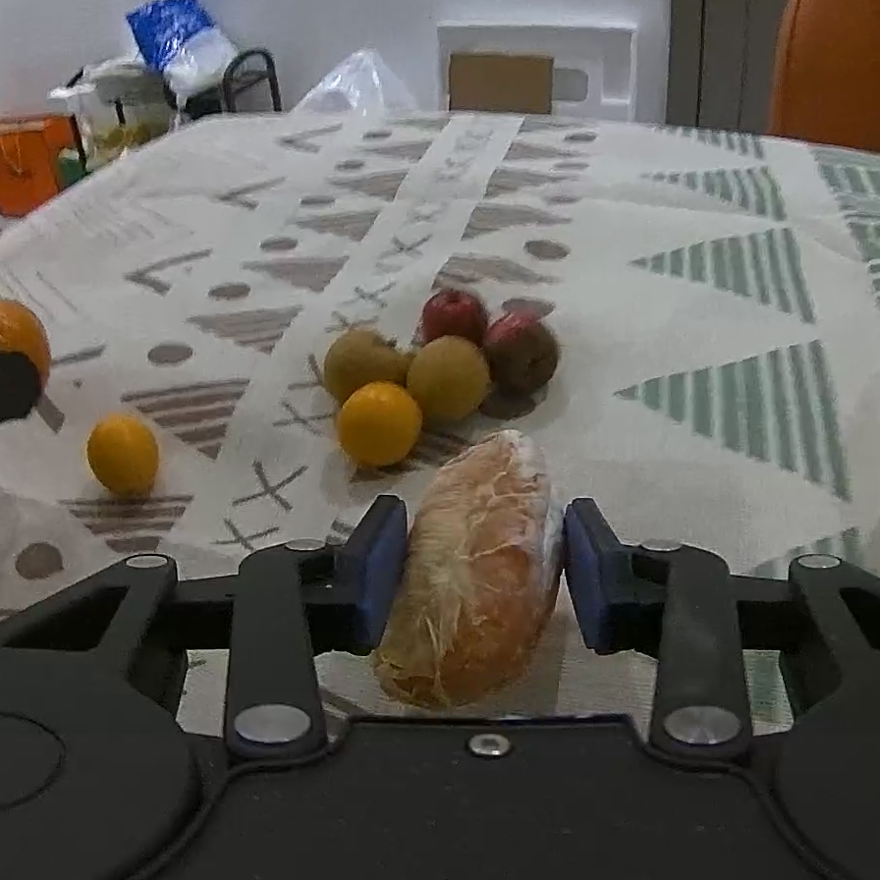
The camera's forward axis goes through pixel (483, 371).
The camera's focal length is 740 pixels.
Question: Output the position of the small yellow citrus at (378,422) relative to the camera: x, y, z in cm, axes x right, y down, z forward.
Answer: [-3.2, 2.5, 20.8]

